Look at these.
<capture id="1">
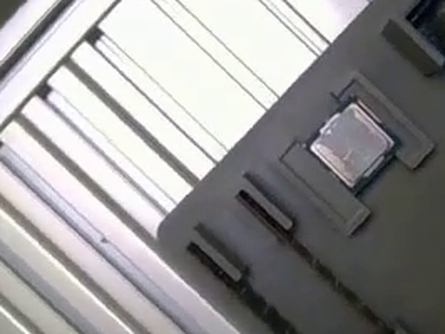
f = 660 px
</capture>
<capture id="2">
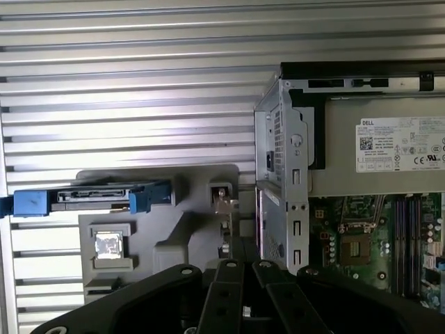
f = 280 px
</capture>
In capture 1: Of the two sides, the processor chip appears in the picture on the right.
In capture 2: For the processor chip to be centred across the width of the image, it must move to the right.
